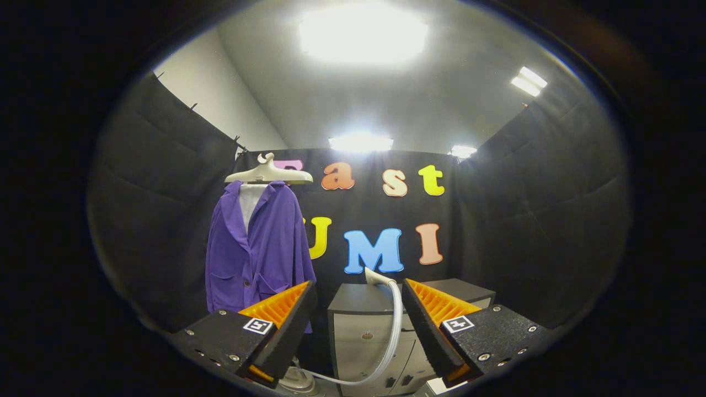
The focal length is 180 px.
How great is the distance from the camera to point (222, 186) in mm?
1102

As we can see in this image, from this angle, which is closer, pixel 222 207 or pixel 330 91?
pixel 222 207

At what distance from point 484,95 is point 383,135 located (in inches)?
78.70

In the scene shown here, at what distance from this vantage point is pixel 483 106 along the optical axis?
1829 millimetres

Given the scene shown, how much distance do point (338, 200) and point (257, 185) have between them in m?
0.649

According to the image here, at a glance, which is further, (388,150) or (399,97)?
(399,97)

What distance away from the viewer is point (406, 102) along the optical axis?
2.133 m

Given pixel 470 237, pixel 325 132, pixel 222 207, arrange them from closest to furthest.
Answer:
pixel 222 207
pixel 470 237
pixel 325 132

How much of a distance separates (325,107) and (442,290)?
2.856 metres

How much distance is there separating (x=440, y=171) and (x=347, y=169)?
2.275 ft

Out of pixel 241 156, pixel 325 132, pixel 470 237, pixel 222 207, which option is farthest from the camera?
pixel 325 132

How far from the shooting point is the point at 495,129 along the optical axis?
2.250 m

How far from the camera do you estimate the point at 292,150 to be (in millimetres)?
1300

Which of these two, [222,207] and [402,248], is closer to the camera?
[222,207]

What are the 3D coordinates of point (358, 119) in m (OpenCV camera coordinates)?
(-0.008, -1.610, 2.637)

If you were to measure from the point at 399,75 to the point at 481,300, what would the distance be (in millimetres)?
2515

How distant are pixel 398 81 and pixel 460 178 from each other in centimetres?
171.2

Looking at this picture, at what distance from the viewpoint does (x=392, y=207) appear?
1.156 m

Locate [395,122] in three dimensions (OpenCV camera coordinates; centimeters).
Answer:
(60.5, -156.8, 262.8)

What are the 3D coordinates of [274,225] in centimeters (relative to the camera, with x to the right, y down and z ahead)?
(-25.7, 7.1, 51.1)

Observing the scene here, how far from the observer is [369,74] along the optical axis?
5.447 feet

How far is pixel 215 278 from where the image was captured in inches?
16.52

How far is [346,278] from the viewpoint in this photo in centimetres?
98.5
